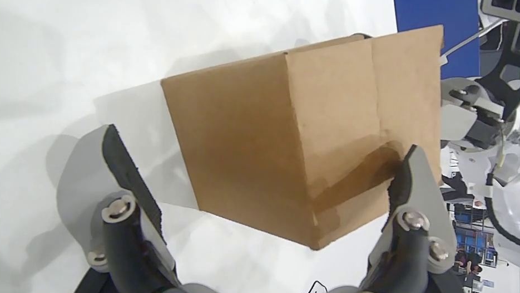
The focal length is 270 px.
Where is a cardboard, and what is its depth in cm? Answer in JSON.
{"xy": [295, 143], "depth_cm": 9.4}
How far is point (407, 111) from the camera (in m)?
0.125
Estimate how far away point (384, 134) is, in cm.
11.7
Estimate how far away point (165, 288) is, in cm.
6.3
